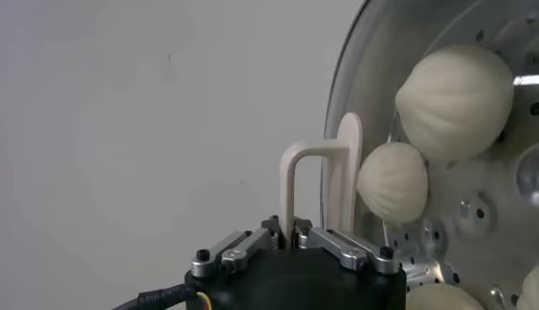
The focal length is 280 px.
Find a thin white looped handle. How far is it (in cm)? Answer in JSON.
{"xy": [312, 184], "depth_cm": 55.4}
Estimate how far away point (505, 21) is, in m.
0.169
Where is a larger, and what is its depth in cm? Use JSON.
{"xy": [455, 101], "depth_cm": 16.4}
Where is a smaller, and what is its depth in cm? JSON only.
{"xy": [392, 182], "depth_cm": 24.6}
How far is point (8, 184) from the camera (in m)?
0.527
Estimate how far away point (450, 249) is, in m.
0.217
